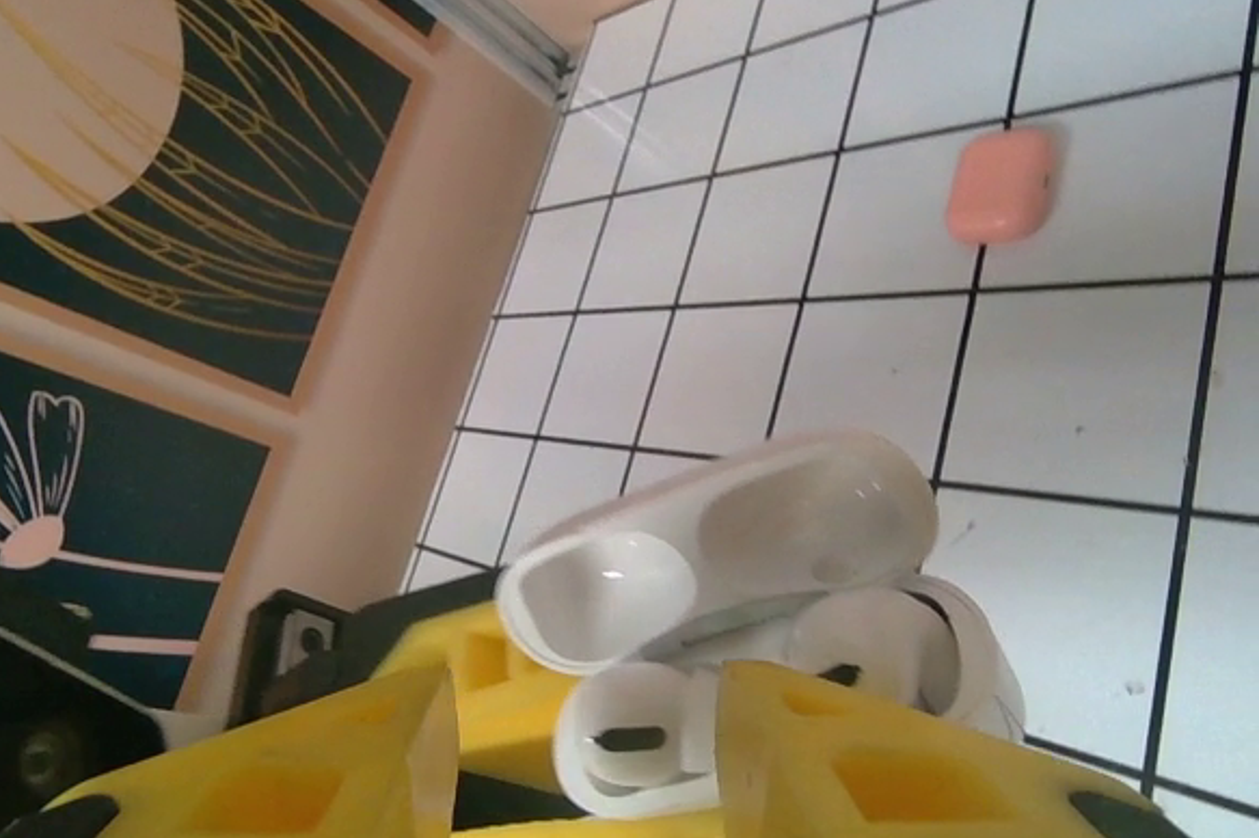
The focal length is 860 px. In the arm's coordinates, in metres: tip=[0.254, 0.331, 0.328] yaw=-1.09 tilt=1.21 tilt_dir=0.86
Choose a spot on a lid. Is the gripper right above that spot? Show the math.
Lid: pixel (741, 525)
Where the gripper would land: (677, 730)
Error right in the picture: about 0.013 m
Error up in the picture: about 0.023 m
Picture right, in the arm's axes = (cos(yaw), sin(yaw)) = (cos(-1.09), sin(-1.09)) = (0.462, -0.887)
Picture up, in the arm's axes = (-sin(yaw), cos(yaw)) = (0.887, 0.462)
Move = error right * picture right + error up * picture up = 0.013 * (0.462, -0.887) + 0.023 * (0.887, 0.462) = (0.026, -0.001) m
New position = tip + move = (0.254, 0.331) + (0.026, -0.001) = (0.280, 0.330) m
Length of the move = sqrt(0.026^2 + (-0.001)^2) = 0.026 m
Lined up (within 0.02 m)? 0.026 >= 0.02, so no
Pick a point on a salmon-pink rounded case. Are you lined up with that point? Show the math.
Salmon-pink rounded case: pixel (1000, 184)
Where the gripper would land: (677, 730)
Error right in the picture: about 0.013 m
Error up in the picture: about 0.290 m
Picture right, in the arm's axes = (cos(yaw), sin(yaw)) = (cos(-1.09), sin(-1.09)) = (0.462, -0.887)
Picture up, in the arm's axes = (-sin(yaw), cos(yaw)) = (0.887, 0.462)
Move = error right * picture right + error up * picture up = 0.013 * (0.462, -0.887) + 0.290 * (0.887, 0.462) = (0.263, 0.122) m
New position = tip + move = (0.254, 0.331) + (0.263, 0.122) = (0.517, 0.453) m
Length of the move = sqrt(0.263^2 + 0.122^2) = 0.290 m
Lined up (within 0.02 m)? 0.290 >= 0.02, so no
